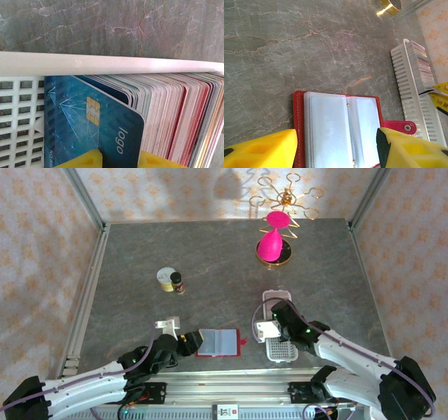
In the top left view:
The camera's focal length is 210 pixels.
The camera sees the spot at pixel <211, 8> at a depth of 19.4 centimetres.
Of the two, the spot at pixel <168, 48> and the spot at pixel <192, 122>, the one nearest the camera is the spot at pixel <192, 122>.
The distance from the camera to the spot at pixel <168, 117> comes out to 10.8 centimetres.
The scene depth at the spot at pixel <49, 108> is 11.7 centimetres.
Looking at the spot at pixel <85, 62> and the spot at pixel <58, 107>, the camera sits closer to the spot at pixel <85, 62>.
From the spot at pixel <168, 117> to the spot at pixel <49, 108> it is 6.4 centimetres.
